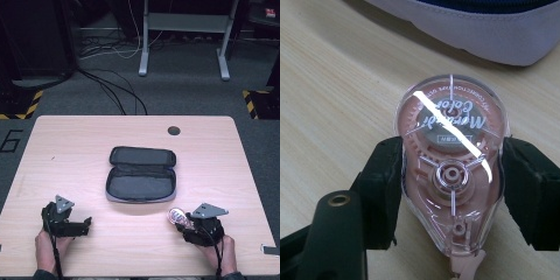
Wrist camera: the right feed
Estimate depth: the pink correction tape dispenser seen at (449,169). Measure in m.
~0.089 metres

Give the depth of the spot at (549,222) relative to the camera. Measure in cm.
~6.8 centimetres

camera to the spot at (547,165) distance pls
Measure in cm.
~7.2 centimetres

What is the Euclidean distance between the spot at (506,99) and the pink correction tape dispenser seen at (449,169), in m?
~0.084 metres

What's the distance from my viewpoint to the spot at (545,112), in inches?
~5.7 inches

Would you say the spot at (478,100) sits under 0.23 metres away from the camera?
Yes

